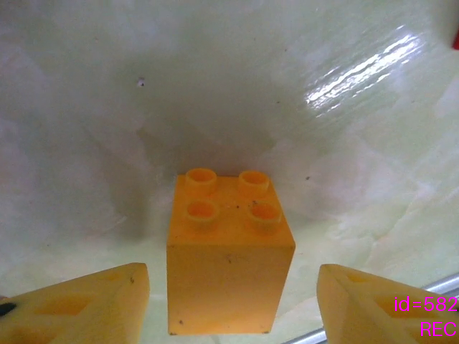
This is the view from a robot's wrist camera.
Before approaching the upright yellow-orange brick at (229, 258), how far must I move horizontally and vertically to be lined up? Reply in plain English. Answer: In the plane normal to the approach direction, the tool must move to align with the upright yellow-orange brick at (229, 258) by 0.001 m to the left and 0.020 m up.
